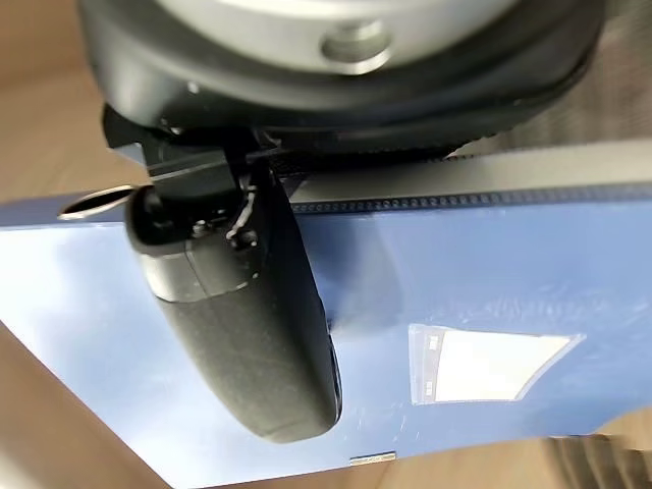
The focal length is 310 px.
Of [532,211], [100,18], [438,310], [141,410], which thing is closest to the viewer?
[100,18]

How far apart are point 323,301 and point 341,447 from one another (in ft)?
0.446

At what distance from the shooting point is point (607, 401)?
0.158 metres

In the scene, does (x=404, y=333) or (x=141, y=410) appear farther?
(x=141, y=410)

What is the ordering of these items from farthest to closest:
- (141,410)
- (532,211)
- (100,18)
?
1. (141,410)
2. (532,211)
3. (100,18)

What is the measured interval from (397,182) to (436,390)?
0.360 ft

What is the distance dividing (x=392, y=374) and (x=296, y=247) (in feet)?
0.313

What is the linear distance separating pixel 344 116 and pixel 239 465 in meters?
0.220

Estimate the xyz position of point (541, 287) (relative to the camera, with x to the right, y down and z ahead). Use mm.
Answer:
(74, 11, 105)

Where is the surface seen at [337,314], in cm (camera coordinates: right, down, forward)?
(0.5, 2.2, 11.3)

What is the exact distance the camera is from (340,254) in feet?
0.316

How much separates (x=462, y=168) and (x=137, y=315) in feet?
0.401

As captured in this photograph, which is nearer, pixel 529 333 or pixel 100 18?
pixel 100 18

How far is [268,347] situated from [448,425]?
6.26 inches

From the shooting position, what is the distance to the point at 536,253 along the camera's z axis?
0.096 m

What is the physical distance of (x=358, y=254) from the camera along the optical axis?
9.7 cm

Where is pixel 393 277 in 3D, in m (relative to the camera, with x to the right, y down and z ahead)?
(0.023, 0.008, 0.103)

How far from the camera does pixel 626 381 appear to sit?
0.143 meters

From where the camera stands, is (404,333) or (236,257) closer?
(236,257)

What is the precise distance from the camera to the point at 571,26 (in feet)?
0.147

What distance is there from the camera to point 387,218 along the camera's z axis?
0.292 ft

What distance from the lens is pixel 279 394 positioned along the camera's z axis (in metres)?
0.077

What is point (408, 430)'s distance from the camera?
7.17 inches
